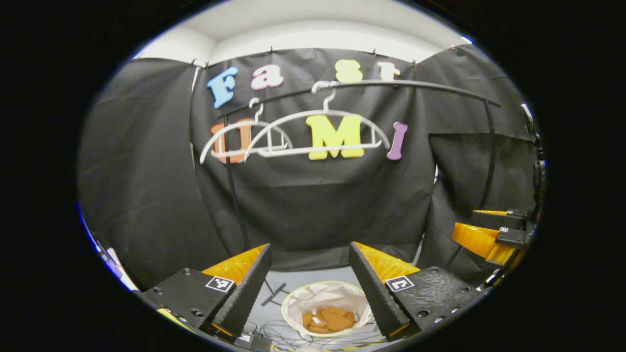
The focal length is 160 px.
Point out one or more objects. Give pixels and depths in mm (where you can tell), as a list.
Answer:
- round white laundry hamper [327, 298]
- dark rail [392, 83]: 215 mm
- brown garment [328, 320]

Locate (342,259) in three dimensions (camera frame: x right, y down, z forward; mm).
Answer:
(206, 716, 1092)

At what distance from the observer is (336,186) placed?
0.892 metres

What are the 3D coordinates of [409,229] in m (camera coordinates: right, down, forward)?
(0.685, 0.416, 0.968)

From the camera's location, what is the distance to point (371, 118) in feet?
2.566

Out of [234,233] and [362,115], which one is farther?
[234,233]

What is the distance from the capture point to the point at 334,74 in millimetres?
714

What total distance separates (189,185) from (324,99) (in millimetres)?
1015

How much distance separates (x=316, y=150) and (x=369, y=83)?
0.603m

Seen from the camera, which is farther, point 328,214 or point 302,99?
point 328,214

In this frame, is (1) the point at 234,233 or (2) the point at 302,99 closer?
(2) the point at 302,99

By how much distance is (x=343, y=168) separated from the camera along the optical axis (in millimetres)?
865

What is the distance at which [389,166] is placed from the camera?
88.9cm

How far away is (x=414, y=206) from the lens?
36.23 inches

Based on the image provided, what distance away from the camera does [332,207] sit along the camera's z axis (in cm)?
93.1

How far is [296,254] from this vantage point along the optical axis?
1061 millimetres

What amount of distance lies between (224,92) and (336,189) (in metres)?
0.978

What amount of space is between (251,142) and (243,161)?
13.0 centimetres
